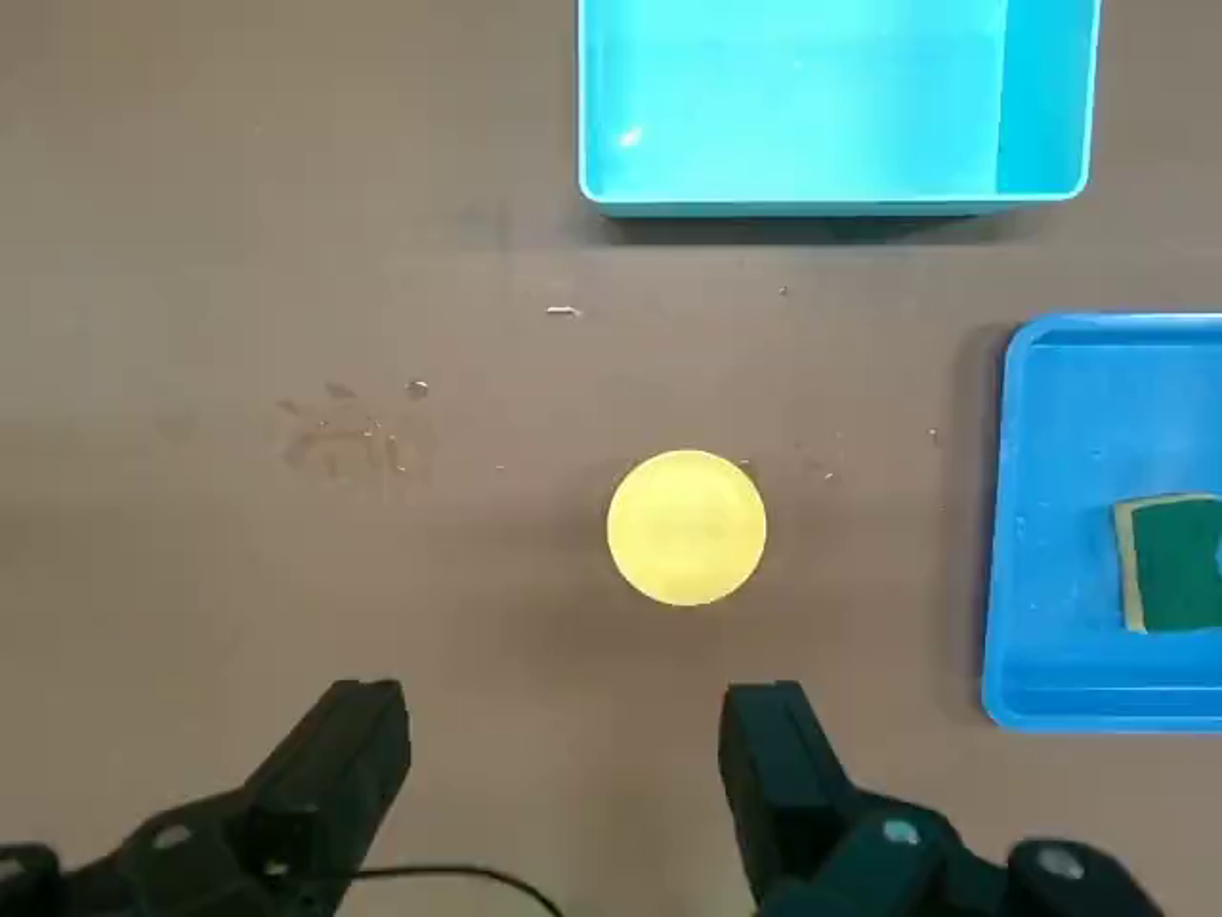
From the image, the width of the bowl is estimated at 4.7 inches.
From where the picture was taken, the sponge is about 22.2 inches away.
